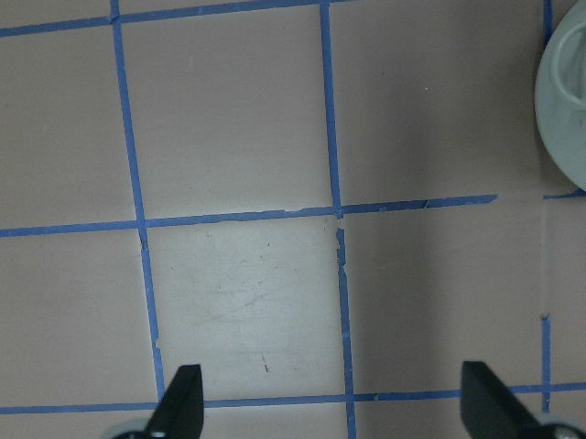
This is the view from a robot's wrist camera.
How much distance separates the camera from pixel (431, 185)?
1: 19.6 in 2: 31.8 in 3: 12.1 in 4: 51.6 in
1
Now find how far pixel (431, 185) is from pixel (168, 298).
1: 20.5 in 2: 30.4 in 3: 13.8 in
3
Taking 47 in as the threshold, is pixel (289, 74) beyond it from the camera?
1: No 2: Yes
1
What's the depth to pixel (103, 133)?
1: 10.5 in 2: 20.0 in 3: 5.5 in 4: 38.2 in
2
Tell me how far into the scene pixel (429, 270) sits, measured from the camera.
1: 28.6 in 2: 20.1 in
2
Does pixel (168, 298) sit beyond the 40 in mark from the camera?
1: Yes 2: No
2
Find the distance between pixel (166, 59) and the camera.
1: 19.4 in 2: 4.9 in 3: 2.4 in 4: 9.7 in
1
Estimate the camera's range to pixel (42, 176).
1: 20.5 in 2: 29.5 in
1
